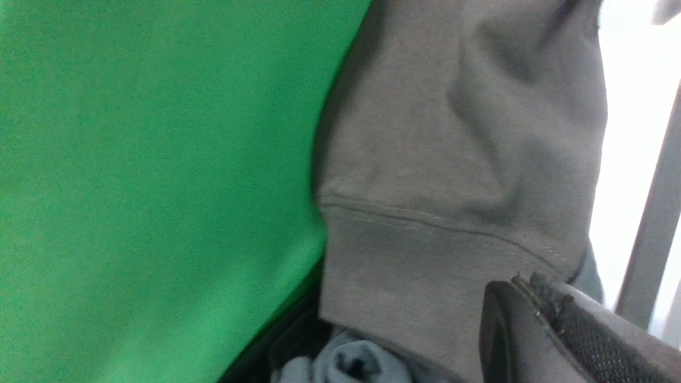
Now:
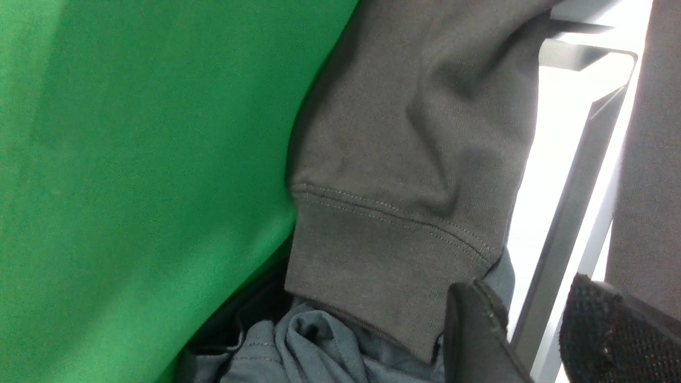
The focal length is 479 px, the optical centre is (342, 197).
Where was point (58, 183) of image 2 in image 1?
[24, 232]
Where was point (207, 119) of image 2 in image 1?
[208, 134]
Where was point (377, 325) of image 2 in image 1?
[430, 357]
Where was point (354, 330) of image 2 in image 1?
[407, 363]
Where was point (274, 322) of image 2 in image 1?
[311, 358]
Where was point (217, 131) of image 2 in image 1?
[222, 146]
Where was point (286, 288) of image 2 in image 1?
[320, 316]
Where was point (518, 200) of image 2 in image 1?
[596, 197]
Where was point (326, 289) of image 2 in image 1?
[368, 316]
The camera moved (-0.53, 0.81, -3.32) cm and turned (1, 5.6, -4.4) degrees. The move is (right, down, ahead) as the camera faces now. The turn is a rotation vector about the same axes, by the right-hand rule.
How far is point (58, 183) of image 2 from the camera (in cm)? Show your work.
Match in image 1: (24, 232)
Lens distortion: small
With the camera's turn undone = (24, 232) rotated by (-1, -5.6, 4.4) degrees = (-51, 215)
Disparity in x = -51 − 58 = -109 px
Pixels from centre = -51 − 342 = -393 px
Depth = (focal length × move right − pixels from centre × move ahead) / disparity = (479 × (-0.53) − (-393) × (-3.32)) / (-109) = (-253.87 − 1304.76) / (-109) = -1558.63 / (-109) = 14.3 cm
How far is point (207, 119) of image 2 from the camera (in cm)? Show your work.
Match in image 1: (208, 134)
Lens distortion: small
With the camera's turn undone = (208, 134) rotated by (-1, -5.6, 4.4) degrees = (162, 128)
Disparity in x = 162 − 207 = -45 px
Pixels from centre = 162 − 342 = -180 px
Depth = (focal length × move right − pixels from centre × move ahead) / disparity = (479 × (-0.53) − (-180) × (-3.32)) / (-45) = (-253.87 − 597.6) / (-45) = -851.47 / (-45) = 18.9 cm
